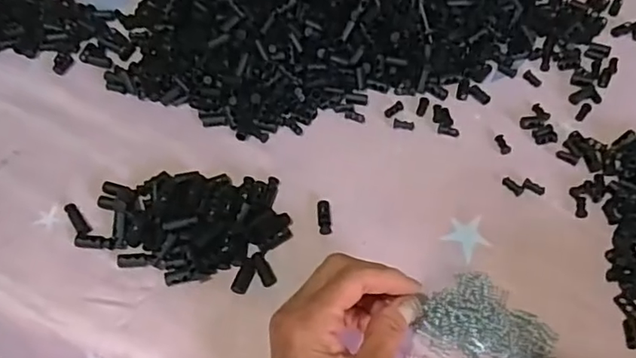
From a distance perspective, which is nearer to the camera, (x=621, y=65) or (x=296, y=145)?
(x=296, y=145)

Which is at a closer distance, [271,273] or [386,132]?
[271,273]

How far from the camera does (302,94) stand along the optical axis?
47.1cm

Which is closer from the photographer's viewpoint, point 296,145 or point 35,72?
point 296,145

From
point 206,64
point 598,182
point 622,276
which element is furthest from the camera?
point 206,64

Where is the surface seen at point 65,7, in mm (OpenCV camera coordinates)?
(-237, -161, 549)

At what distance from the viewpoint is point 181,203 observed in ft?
1.301

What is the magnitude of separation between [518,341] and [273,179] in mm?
203

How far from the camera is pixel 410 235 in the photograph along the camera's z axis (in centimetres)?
40.4

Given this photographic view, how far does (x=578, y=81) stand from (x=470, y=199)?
164 millimetres

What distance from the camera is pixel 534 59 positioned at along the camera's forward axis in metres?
0.509

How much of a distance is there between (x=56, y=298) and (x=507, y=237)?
1.020 ft

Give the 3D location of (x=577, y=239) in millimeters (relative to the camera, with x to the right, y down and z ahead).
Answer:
(186, 43, 402)

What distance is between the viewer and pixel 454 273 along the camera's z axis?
0.385 m

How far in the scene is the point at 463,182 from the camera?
16.99 inches

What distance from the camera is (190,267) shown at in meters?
0.374

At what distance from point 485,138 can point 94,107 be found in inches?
12.54

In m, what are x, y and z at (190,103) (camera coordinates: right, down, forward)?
(-0.104, -0.061, 0.472)

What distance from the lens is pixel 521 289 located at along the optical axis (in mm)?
378

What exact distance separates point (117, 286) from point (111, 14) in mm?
285

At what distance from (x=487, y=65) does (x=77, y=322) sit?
0.381 meters

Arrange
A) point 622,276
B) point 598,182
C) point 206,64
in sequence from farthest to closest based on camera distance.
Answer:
point 206,64
point 598,182
point 622,276

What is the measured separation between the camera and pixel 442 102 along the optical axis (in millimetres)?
479
